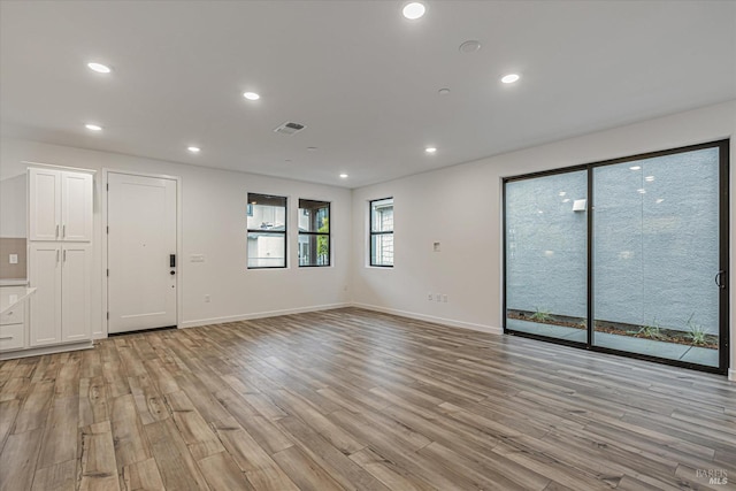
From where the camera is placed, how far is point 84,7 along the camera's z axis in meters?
2.05

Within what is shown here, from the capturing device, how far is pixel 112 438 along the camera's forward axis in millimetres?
2316

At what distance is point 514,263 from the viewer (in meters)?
5.24

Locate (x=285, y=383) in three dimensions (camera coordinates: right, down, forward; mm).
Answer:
(-788, 1323, 3299)

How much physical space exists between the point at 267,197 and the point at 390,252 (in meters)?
2.75

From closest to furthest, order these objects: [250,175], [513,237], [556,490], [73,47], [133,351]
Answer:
[556,490], [73,47], [133,351], [513,237], [250,175]

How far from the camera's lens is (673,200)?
12.5 ft

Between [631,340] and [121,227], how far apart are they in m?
7.13

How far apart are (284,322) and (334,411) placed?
3685mm

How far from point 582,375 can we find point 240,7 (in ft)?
13.9

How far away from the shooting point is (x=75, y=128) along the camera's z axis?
161 inches

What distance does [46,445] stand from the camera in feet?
7.31

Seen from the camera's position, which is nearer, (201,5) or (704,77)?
(201,5)

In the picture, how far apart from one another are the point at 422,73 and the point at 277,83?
1.24m

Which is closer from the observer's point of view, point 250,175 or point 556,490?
point 556,490

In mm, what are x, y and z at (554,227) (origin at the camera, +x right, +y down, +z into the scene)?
(2609, -257, 4805)

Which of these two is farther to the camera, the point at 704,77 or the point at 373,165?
the point at 373,165

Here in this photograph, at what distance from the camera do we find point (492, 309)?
5.33m

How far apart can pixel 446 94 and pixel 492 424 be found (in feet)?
9.20

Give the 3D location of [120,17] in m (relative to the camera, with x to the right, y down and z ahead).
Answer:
(-1.55, -1.42, 2.15)

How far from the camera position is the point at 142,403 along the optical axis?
2.86 meters

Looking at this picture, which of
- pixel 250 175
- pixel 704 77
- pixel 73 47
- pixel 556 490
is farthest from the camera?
pixel 250 175

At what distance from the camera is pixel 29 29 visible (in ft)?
7.41
